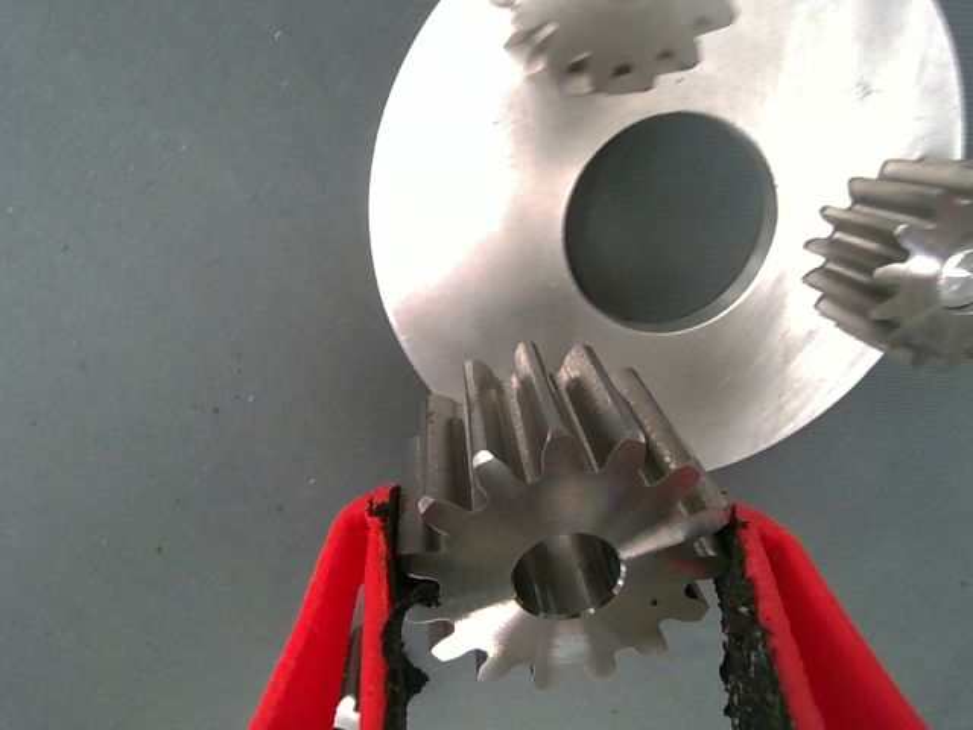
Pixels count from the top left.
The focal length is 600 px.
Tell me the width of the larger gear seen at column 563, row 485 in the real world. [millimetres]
44 millimetres.

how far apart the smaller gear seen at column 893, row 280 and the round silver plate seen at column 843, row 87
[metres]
0.05 metres.

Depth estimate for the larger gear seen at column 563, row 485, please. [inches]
3 inches.

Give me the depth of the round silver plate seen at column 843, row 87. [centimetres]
13 centimetres.

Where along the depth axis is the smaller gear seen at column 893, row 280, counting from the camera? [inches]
5 inches.

